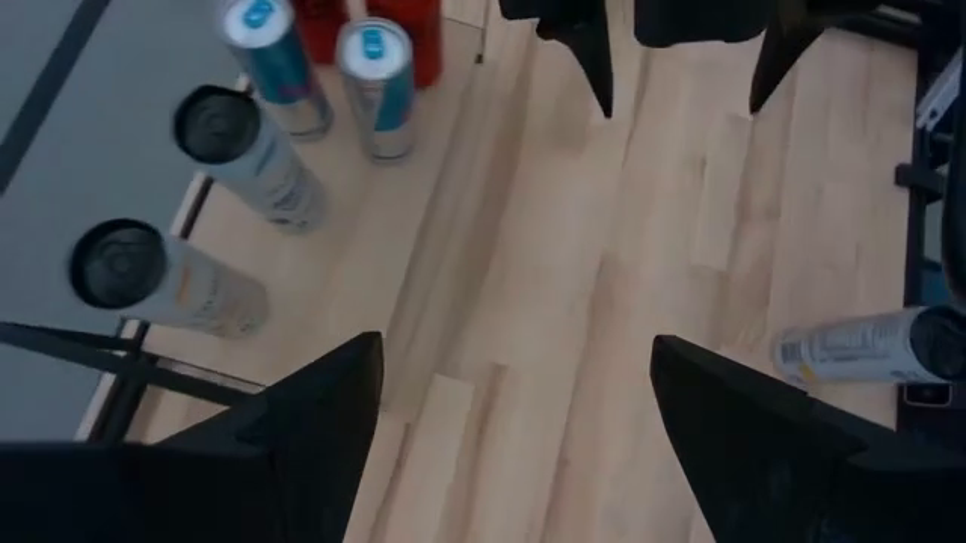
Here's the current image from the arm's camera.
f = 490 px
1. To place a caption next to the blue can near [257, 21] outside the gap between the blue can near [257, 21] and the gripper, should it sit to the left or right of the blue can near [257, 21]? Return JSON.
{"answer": "left"}
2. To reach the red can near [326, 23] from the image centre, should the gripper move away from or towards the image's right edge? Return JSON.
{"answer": "away from"}
